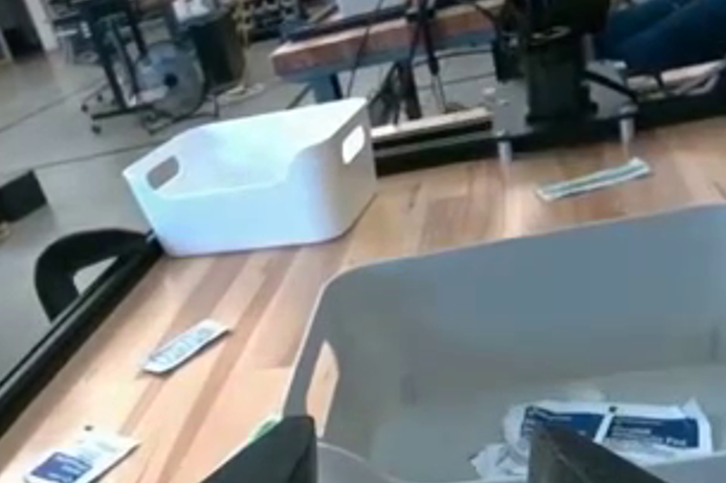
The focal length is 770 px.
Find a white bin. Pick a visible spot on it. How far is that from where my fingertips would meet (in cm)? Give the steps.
Where the fingertips would meet: at (439, 465), depth ≈ 11.0 cm
White bin: at (248, 193), depth ≈ 62.9 cm
Forward = object depth - fingertip depth = 62.9 - 11.0 = 51.9 cm
Right of the fingertips ≈ -10.8 cm
Down from the fingertips ≈ -13.1 cm
Distance = √(forward² + right² + down²) = √(51.9² + (-10.8)² + (-13.1)²) = 54.6 cm
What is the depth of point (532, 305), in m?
0.369
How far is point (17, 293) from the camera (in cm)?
334.0
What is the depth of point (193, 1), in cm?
388.9
